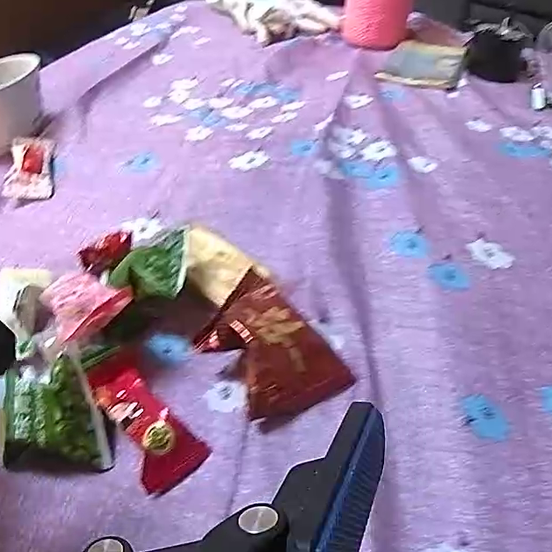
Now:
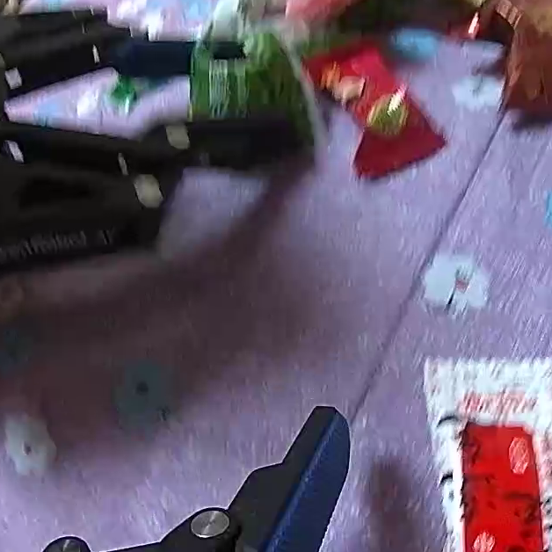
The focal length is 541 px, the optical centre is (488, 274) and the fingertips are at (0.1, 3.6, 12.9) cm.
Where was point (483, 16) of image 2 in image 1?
[220, 330]
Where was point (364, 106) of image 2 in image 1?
[137, 428]
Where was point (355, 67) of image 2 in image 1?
[123, 386]
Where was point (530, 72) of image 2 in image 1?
[266, 380]
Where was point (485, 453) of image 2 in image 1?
out of view
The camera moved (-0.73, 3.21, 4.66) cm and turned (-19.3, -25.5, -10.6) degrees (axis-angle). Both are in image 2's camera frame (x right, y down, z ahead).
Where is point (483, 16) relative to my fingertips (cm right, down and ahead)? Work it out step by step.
In image 1: (220, 330)
Lens distortion: too large to triangulate
Depth by eye ≈ 18.7 cm
Right of the camera ≈ -0.2 cm
Down from the camera ≈ -9.7 cm
Offset = (right, down, depth) - fingertips = (-0.2, -9.7, 18.7) - (0.1, 3.6, 12.9) = (-0.3, -13.3, 5.8) cm
Between the fingers? no
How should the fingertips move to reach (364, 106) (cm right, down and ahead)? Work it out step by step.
In image 1: (137, 428)
Lens distortion: too large to triangulate
Depth by eye ≈ 17.9 cm
Right of the camera ≈ -4.3 cm
Down from the camera ≈ -5.9 cm
Offset = (right, down, depth) - fingertips = (-4.3, -5.9, 17.9) - (0.1, 3.6, 12.9) = (-4.4, -9.5, 5.0) cm
Between the fingers? no
